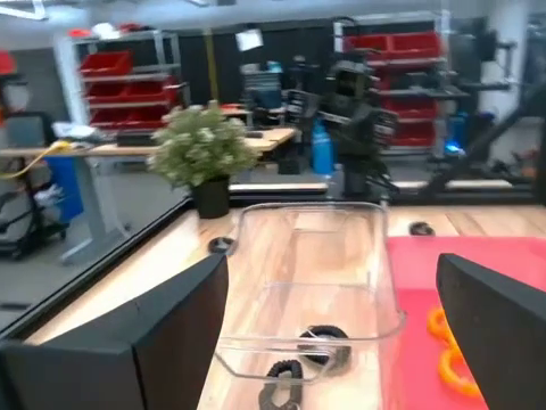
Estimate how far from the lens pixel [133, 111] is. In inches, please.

About 175.4 inches from the camera.

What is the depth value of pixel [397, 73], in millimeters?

Looks like 3865 millimeters.

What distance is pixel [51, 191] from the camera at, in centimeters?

I'd estimate 336.5 centimeters.

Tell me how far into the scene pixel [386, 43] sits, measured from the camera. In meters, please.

Roughly 3.992 meters from the viewpoint.

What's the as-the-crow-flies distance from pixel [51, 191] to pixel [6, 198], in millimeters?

Somewhere around 443 millimeters.

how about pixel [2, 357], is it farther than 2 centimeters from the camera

Yes

